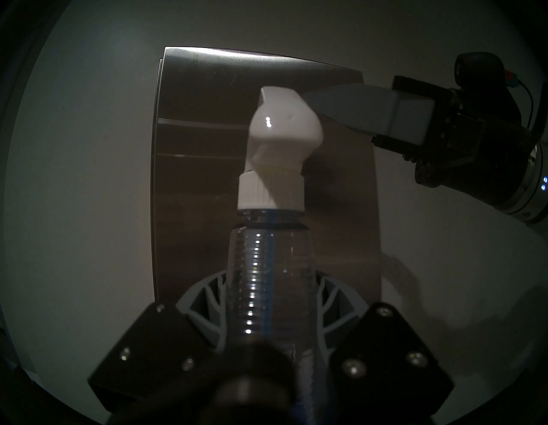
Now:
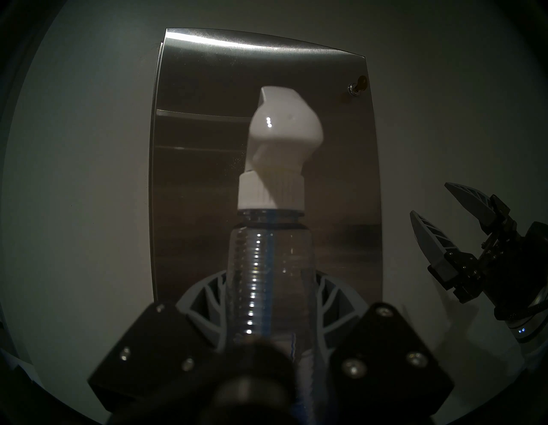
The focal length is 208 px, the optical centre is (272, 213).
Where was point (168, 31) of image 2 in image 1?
[167, 49]
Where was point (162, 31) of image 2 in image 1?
[161, 48]
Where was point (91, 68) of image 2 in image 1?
[91, 84]
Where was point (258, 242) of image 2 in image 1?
moved
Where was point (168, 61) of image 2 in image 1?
[167, 77]
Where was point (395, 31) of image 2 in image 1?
[392, 42]
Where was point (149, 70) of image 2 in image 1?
[149, 88]
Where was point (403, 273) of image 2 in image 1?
[402, 284]
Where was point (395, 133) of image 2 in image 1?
hidden
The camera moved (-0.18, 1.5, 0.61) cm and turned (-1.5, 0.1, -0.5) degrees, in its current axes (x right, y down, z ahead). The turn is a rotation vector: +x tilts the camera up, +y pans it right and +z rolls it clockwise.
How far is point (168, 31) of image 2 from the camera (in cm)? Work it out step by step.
In image 1: (167, 49)
Lens distortion: too large to triangulate
Depth by eye ≈ 22.6 cm
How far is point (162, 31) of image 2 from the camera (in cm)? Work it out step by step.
In image 1: (161, 48)
Lens distortion: too large to triangulate
Depth by eye ≈ 27.1 cm
